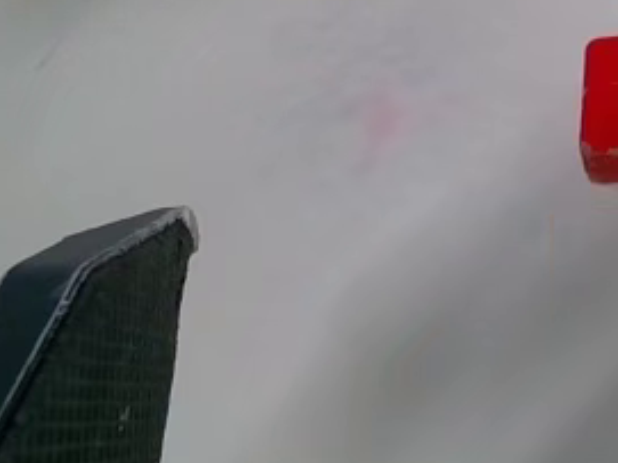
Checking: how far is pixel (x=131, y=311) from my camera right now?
Approx. 8.6 cm.
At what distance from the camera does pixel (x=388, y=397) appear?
Approx. 16.0 cm.
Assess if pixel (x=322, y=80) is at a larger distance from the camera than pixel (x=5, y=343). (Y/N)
Y.
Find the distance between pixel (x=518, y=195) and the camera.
Approx. 17.1 cm.
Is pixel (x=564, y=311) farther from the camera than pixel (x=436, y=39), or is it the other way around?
Pixel (x=436, y=39).
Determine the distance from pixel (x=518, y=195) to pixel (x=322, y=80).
Approx. 6.1 cm.
